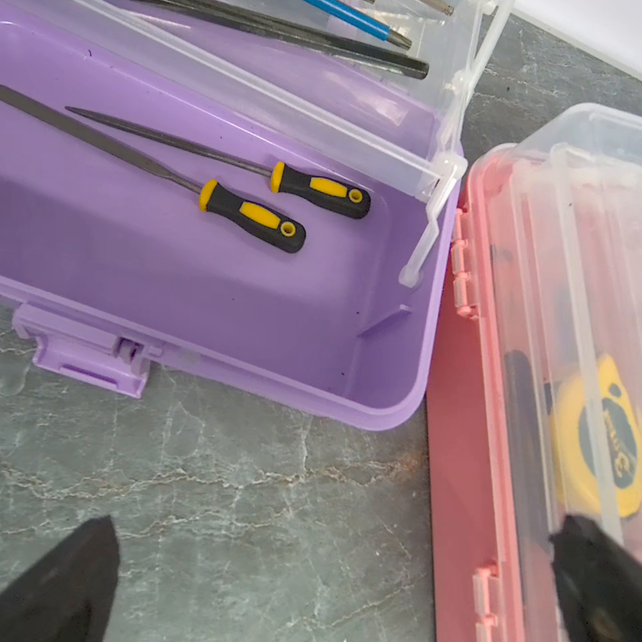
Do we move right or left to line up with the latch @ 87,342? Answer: left
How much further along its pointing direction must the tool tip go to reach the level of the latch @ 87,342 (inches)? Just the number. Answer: 2.8
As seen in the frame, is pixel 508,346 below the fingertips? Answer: no
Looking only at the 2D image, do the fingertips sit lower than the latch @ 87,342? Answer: yes
